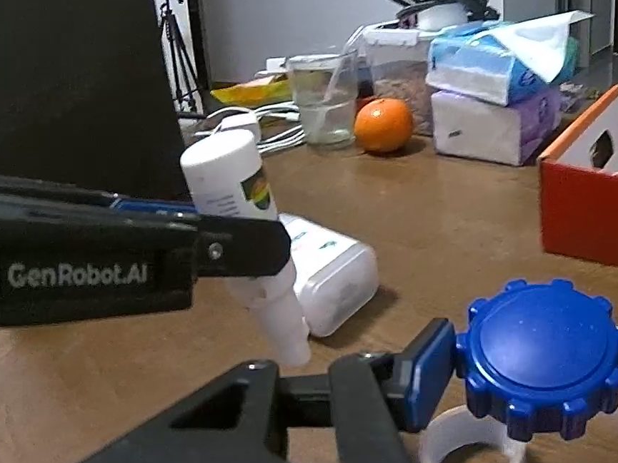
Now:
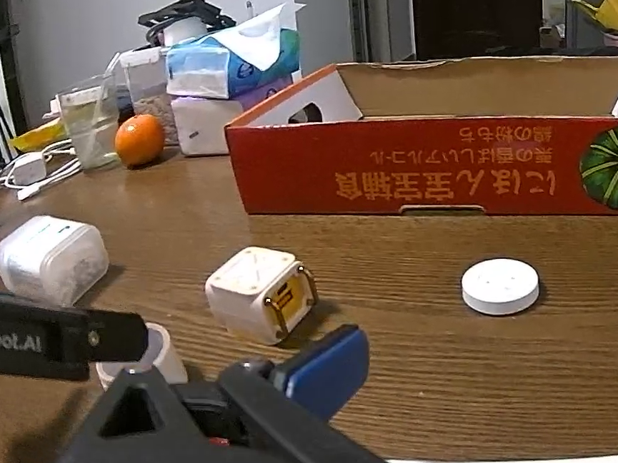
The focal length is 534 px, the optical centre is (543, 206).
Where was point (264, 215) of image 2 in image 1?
[566, 257]
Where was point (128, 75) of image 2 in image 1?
[371, 52]
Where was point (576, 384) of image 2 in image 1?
out of view
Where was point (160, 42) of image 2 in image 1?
[412, 23]
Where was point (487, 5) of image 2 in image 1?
out of view
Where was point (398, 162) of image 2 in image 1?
out of view
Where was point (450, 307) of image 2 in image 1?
out of view
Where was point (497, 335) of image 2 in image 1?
out of view
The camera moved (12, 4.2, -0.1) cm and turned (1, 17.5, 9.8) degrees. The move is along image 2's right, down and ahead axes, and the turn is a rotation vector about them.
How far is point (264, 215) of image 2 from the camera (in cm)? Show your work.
In image 1: (566, 257)
Lens distortion: too large to triangulate
Depth ≈ 36.5 cm
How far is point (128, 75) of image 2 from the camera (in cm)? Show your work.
In image 1: (371, 52)
Lens distortion: too large to triangulate
Depth ≈ 49.2 cm
